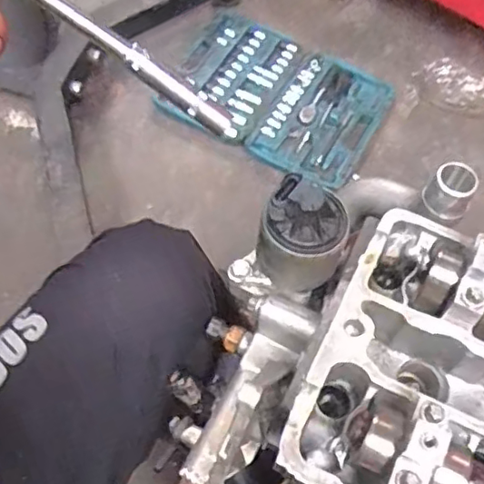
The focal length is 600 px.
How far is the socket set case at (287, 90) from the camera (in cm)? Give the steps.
Endpoints: (186, 54), (370, 145)
Real size ~ 39.2 cm
Size in pixels = sqrt((370 - 186)**2 + (145 - 54)**2) = 205 px
Distance = focal length * real size / size in pixels = 600 * 39.2 / 205 = 114.7 cm
